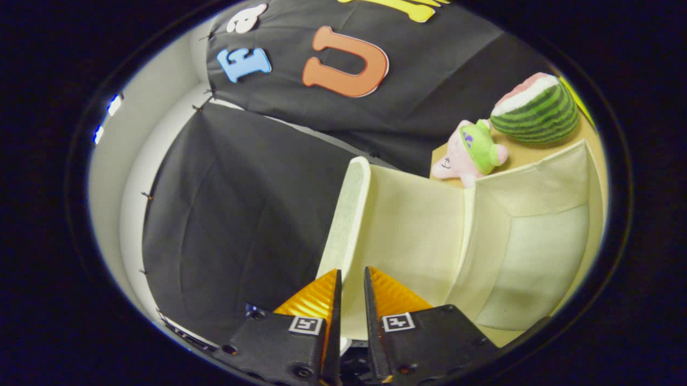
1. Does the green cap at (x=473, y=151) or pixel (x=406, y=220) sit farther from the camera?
The green cap at (x=473, y=151).
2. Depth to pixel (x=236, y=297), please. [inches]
The camera is 20.6 inches from pixel (x=236, y=297).
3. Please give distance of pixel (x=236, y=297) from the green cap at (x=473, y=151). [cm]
It comes to 101.7 centimetres.
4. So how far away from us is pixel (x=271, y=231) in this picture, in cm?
Pixel (x=271, y=231) sits about 68.1 centimetres away.
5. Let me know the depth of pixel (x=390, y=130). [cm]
Somewhere near 67.8 centimetres.
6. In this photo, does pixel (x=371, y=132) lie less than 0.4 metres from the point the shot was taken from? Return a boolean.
False
